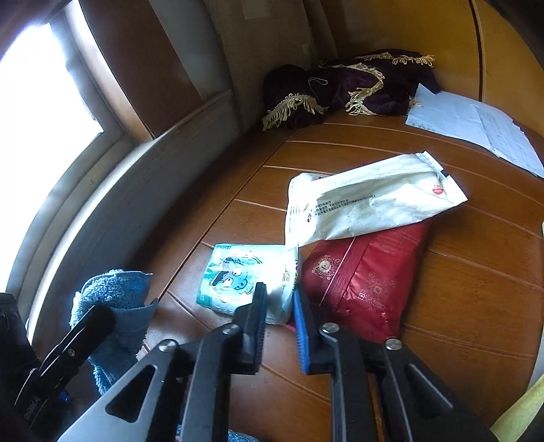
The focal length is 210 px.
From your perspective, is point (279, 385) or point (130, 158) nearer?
point (279, 385)

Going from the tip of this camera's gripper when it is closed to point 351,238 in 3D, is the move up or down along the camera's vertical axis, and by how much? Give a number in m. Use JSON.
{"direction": "up", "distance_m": 0.033}

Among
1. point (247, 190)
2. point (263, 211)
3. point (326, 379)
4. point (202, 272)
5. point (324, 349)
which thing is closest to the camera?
point (324, 349)

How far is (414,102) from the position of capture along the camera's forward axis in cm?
26.9

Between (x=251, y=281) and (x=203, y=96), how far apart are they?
0.988 feet

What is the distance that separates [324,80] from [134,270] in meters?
0.422

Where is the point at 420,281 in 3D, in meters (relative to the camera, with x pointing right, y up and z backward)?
(0.101, -0.033, -0.119)

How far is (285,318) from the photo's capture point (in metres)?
0.118

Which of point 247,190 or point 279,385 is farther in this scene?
point 247,190

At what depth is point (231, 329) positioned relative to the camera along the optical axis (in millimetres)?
76

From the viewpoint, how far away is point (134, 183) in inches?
8.34

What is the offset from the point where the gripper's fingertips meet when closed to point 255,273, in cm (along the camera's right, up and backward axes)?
(-1.5, 1.1, -0.5)

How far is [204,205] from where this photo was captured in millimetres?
250

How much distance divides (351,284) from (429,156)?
0.395 feet

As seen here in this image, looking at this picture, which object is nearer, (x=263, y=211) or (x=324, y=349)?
(x=324, y=349)

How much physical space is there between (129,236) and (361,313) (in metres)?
0.284

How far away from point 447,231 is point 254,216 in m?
0.183

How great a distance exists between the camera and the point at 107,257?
0.682 ft

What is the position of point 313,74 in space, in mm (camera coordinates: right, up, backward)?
(68, 297, -304)

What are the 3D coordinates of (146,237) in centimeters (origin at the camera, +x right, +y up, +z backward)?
(-18.7, -0.6, -25.7)

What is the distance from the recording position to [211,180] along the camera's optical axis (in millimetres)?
284

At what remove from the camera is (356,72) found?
0.255 m

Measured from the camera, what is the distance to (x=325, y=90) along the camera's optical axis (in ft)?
0.958

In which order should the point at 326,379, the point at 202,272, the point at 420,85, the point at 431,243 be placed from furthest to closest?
1. the point at 420,85
2. the point at 202,272
3. the point at 431,243
4. the point at 326,379

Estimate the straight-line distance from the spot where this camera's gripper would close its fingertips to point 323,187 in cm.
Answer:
7.2

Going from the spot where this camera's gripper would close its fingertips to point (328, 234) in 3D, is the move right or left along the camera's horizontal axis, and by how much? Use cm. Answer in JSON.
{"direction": "right", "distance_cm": 3.1}

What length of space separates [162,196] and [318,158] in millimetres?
219
